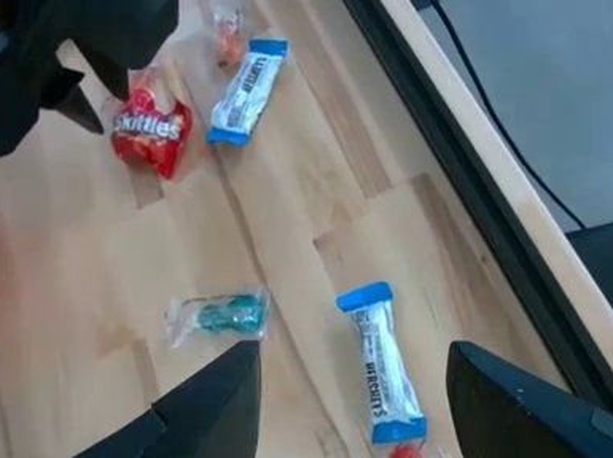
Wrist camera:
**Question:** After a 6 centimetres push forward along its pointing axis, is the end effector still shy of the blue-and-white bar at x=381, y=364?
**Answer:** yes

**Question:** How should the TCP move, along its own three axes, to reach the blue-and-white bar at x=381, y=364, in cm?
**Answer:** 2.4 centimetres to the right / 8.8 centimetres down / 15.9 centimetres forward.

